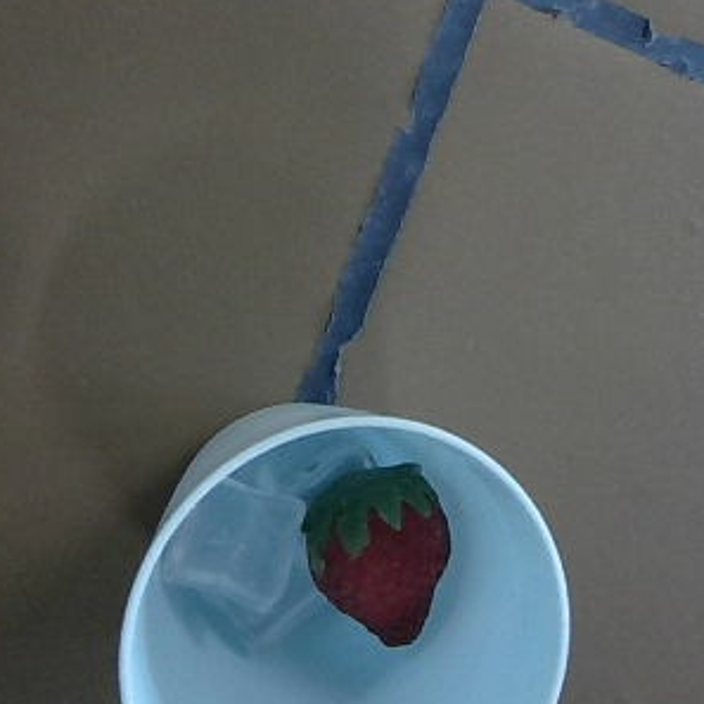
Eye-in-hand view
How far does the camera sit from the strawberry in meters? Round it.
roughly 0.24 metres
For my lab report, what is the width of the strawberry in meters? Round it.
roughly 0.03 metres
